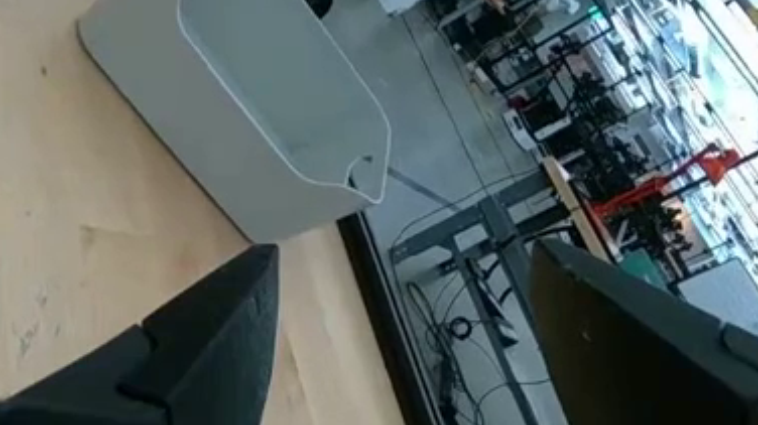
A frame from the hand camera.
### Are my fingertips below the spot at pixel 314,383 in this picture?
no

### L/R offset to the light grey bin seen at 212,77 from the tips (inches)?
3.1 in to the left

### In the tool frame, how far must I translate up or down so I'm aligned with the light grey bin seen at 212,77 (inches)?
1.1 in down

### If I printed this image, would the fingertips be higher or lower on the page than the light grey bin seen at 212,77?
lower

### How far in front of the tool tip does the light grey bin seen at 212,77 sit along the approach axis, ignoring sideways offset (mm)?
243 mm

